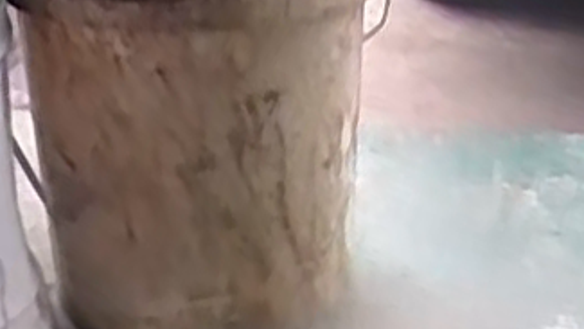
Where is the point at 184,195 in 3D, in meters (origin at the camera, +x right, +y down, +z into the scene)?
(-0.076, 0.021, 0.815)

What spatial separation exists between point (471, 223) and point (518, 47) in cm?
64.4

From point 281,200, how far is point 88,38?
0.18 metres

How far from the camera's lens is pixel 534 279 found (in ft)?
3.18

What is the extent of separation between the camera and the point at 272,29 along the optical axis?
0.75m

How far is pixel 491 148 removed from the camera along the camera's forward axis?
115.0 centimetres

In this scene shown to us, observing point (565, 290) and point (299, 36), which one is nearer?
point (299, 36)

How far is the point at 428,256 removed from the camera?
1032mm

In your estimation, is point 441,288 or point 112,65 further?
point 441,288

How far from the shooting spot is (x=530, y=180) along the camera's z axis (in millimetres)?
1129

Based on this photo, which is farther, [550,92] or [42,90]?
[550,92]

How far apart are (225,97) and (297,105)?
0.182 ft

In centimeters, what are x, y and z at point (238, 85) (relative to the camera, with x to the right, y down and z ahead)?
(-3.6, -5.3, 76.9)

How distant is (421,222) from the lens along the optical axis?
3.509ft

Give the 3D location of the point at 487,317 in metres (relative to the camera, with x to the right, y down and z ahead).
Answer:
(0.163, 0.127, 0.940)

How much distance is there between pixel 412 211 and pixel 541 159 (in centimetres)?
14.3

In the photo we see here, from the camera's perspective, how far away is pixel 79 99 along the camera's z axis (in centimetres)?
81.9

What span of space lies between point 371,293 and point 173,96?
0.30 meters

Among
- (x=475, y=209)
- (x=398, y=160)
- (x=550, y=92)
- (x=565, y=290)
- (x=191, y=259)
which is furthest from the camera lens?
(x=550, y=92)

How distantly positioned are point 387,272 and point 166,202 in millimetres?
285

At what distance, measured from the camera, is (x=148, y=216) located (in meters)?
0.84

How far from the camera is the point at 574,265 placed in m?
0.97

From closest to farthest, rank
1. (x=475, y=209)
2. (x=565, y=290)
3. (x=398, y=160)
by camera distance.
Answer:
1. (x=565, y=290)
2. (x=475, y=209)
3. (x=398, y=160)
